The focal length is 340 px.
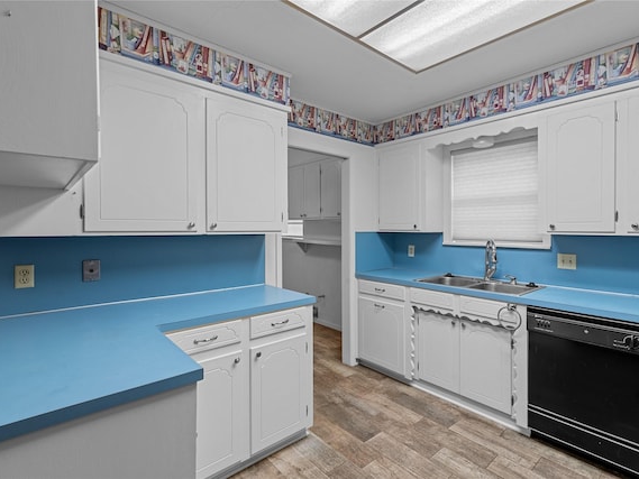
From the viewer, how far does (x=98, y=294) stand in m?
1.98

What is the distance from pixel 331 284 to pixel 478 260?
2.10m

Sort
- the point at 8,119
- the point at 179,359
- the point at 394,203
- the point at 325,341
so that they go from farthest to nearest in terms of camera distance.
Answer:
the point at 325,341, the point at 394,203, the point at 179,359, the point at 8,119

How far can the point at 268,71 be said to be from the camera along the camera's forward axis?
7.99ft

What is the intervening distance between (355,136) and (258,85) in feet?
4.42

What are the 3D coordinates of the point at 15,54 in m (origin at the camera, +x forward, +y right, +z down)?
(0.84, -0.71, -0.43)

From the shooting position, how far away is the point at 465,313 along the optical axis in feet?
8.33

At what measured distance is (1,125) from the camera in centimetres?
83

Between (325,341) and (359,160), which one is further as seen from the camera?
(325,341)

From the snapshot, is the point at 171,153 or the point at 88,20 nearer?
the point at 88,20

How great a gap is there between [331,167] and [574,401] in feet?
9.98

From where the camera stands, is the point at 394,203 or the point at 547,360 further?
the point at 394,203

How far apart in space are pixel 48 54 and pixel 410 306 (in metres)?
2.72

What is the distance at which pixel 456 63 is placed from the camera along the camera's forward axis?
2.31 meters

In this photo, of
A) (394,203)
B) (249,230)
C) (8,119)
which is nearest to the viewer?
(8,119)

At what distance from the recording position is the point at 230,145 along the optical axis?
85.6 inches

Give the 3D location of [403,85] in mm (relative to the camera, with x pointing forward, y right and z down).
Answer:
(2689, 669, -1214)

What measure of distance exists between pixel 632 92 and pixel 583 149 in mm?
384

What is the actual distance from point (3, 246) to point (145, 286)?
26.2 inches

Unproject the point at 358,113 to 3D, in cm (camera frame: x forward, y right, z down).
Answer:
(336, 39, -123)

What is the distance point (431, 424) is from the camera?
2.40 m

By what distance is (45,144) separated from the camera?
0.87 meters

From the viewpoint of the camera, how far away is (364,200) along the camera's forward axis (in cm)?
352
